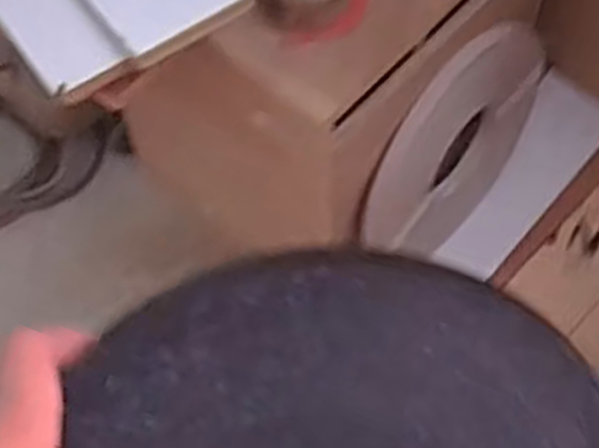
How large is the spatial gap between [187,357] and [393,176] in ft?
3.191

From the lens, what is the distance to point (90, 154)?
5.509ft

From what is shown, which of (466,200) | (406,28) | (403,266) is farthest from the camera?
(466,200)

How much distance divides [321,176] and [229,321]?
857mm

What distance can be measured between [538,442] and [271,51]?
80.6cm

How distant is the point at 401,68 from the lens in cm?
114.2

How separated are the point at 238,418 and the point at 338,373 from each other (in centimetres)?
3.5

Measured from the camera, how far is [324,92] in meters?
1.078

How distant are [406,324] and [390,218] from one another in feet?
3.303

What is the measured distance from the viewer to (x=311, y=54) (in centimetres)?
108.0

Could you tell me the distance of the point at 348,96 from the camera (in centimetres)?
105.6

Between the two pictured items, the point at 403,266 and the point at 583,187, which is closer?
the point at 403,266

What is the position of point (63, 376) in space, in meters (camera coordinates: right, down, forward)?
(-0.074, 0.048, 0.318)

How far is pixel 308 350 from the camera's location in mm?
313

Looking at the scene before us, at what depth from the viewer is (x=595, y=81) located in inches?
64.15

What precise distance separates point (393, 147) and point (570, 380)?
3.024 feet

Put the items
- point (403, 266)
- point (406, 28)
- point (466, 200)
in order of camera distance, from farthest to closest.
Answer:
point (466, 200), point (406, 28), point (403, 266)

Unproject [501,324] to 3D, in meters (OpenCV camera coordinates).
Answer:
(0.065, 0.033, 0.312)

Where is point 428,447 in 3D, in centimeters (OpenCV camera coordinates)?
(4.3, 7.5, 32.6)

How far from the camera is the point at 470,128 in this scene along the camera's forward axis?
53.95 inches

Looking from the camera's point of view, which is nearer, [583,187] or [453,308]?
[453,308]

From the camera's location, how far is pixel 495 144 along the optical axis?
1.464 metres

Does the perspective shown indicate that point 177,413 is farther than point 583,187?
No
